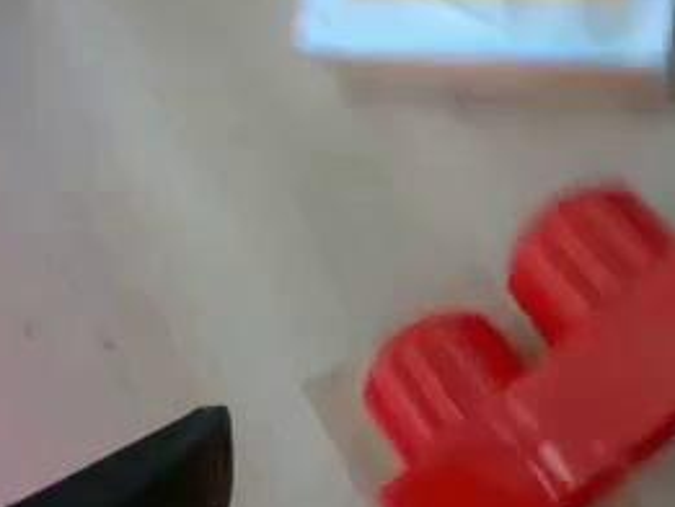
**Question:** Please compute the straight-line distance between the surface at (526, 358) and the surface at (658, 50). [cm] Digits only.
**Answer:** 5.7

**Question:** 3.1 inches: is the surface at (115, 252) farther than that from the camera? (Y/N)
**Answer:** Y

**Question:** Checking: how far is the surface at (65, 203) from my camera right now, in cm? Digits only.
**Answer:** 19.4

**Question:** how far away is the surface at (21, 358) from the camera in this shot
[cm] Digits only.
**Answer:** 19.4

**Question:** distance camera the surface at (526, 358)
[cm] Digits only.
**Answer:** 14.8

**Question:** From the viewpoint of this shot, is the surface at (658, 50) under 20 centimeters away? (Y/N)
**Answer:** Y

